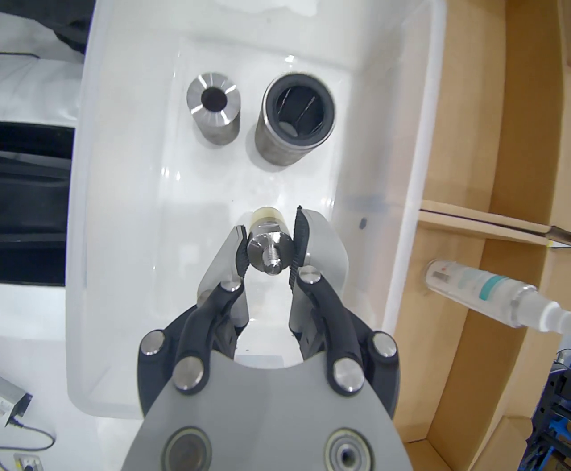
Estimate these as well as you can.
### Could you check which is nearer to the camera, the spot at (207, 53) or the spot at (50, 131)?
spot at (207, 53)

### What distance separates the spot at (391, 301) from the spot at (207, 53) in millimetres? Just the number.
258

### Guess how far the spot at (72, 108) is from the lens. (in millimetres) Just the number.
363

